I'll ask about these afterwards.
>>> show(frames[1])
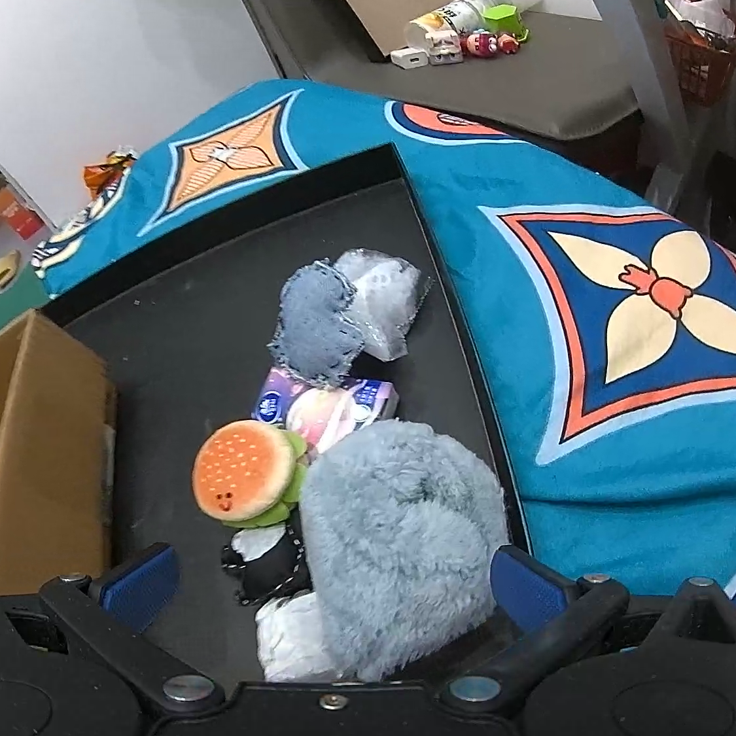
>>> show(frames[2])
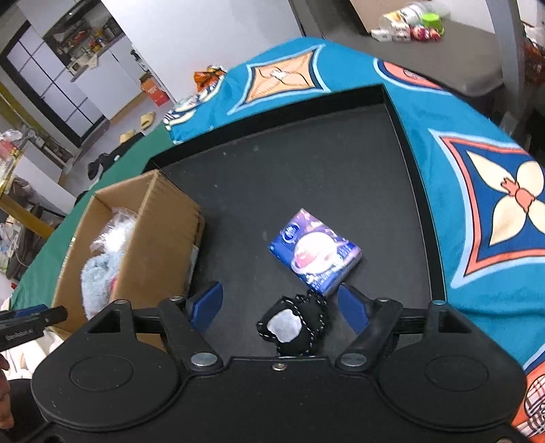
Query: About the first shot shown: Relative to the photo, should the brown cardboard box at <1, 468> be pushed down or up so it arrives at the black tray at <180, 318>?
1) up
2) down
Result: 1)
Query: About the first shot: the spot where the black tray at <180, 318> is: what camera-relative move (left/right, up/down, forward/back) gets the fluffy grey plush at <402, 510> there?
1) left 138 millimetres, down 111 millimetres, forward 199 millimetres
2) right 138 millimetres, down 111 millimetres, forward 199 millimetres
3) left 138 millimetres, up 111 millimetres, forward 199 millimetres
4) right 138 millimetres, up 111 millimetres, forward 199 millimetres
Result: 3)
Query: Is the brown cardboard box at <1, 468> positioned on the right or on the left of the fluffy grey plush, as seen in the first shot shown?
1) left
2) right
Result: 1)
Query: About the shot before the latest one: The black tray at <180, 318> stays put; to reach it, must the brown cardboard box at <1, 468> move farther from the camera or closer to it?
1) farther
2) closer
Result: 1)
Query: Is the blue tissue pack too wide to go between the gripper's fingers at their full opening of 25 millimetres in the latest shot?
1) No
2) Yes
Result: 2)
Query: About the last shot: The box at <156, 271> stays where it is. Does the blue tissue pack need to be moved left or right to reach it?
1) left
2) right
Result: 1)
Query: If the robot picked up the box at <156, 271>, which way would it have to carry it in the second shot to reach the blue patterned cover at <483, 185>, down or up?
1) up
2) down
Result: 1)
